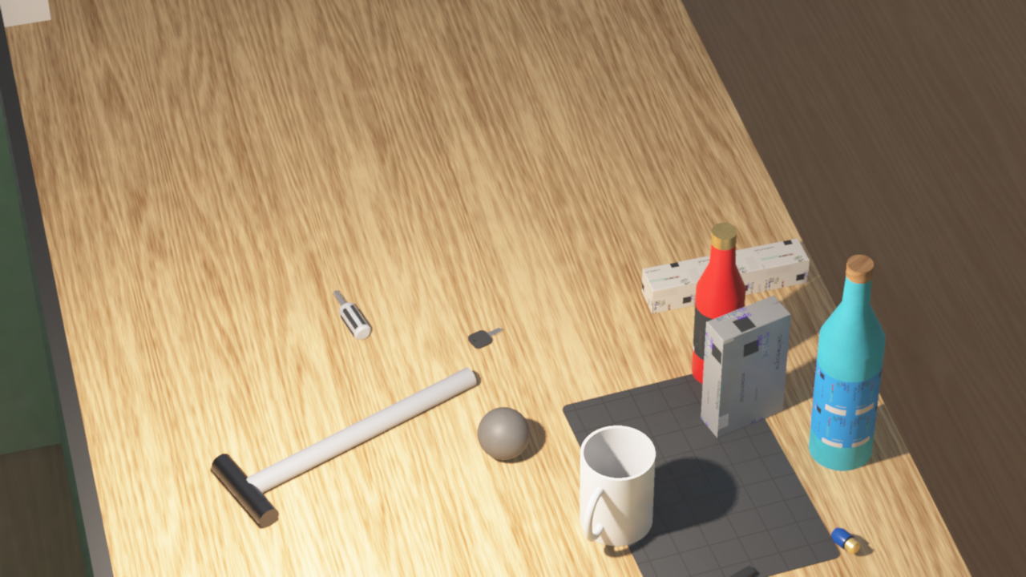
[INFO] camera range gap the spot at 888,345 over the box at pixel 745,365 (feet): 5
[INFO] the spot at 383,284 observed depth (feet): 11
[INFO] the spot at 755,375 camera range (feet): 11
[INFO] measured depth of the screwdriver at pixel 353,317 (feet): 11
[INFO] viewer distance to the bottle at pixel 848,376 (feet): 10
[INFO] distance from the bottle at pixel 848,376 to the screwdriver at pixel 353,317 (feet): 2
